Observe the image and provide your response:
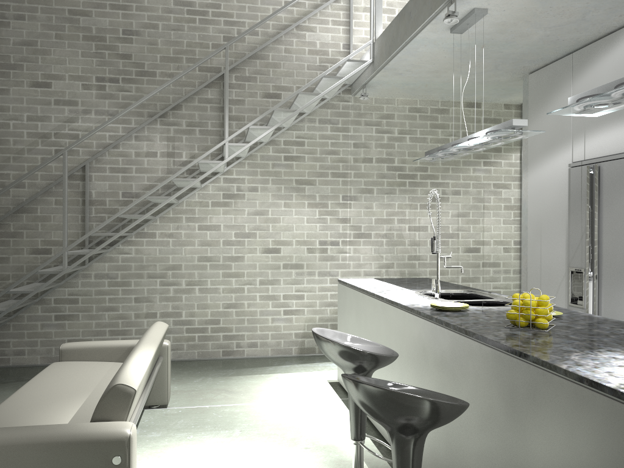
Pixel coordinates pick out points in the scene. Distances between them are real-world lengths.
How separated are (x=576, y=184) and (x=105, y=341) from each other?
13.4ft

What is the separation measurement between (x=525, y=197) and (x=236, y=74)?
336cm

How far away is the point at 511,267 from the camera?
6621 millimetres

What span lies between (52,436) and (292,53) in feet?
15.9

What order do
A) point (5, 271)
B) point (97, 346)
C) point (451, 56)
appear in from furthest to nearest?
1. point (5, 271)
2. point (451, 56)
3. point (97, 346)

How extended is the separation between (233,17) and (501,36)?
3043 mm

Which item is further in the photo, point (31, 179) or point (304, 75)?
point (304, 75)

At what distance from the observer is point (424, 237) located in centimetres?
642

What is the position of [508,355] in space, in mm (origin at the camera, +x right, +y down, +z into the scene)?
(774, 479, 2129)

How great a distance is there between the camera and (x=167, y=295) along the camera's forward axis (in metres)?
5.91

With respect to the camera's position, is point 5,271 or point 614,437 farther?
point 5,271

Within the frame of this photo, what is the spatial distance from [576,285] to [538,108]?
173 cm

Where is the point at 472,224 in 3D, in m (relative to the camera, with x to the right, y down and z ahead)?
(1.94, -0.11, 6.53)

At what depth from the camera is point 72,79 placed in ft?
18.8

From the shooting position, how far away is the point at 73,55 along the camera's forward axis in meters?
5.73

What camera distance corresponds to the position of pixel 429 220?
6.43 metres

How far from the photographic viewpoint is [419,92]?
610 cm

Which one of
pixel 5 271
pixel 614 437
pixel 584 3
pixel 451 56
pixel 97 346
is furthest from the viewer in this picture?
pixel 5 271

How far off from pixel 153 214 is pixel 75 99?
4.78 ft

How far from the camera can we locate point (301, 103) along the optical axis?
5.67 meters

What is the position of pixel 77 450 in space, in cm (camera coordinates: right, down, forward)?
(-103, 95, 237)

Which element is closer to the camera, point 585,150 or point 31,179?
point 585,150

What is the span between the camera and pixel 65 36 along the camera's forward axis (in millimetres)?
5712
